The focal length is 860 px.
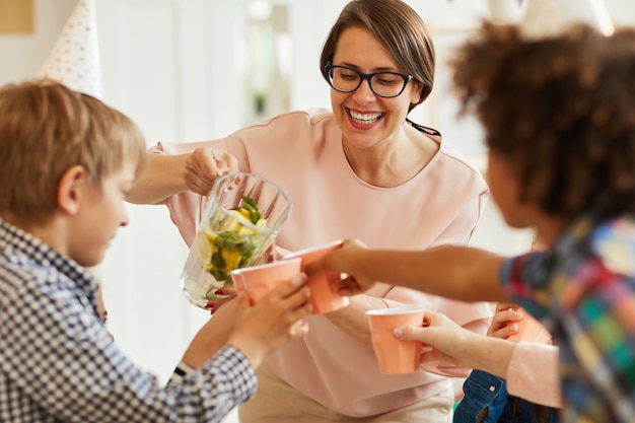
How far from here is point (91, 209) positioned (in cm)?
121

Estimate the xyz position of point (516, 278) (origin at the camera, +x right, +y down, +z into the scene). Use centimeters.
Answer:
(24, 8, 104)

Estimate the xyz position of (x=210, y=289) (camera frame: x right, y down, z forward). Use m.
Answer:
(-0.19, 0.14, 1.54)

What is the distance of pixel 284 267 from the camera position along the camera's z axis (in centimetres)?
128

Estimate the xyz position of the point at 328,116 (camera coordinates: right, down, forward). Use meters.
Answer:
(0.03, -0.23, 2.10)

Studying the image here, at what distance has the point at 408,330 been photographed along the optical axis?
149cm

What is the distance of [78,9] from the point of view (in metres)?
2.07

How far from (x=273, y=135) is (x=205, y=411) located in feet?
3.27

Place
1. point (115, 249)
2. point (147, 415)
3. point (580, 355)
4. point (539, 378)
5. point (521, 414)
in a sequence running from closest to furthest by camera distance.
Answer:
point (580, 355) < point (147, 415) < point (539, 378) < point (521, 414) < point (115, 249)

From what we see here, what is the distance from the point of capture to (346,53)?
6.30ft

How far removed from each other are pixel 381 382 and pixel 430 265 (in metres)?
0.82

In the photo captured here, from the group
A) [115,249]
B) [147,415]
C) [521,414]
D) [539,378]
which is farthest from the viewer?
[115,249]

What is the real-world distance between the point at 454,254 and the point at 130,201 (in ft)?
3.59

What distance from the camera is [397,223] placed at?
1.97m

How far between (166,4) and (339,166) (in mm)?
1638

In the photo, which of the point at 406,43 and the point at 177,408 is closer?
the point at 177,408

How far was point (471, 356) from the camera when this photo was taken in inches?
61.4

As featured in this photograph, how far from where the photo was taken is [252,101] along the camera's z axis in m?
4.02

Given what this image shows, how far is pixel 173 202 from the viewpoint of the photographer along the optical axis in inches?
78.0

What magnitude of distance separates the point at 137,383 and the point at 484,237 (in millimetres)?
2759

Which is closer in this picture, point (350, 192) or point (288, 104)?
point (350, 192)

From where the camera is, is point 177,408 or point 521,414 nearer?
point 177,408

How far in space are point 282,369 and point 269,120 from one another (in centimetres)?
59
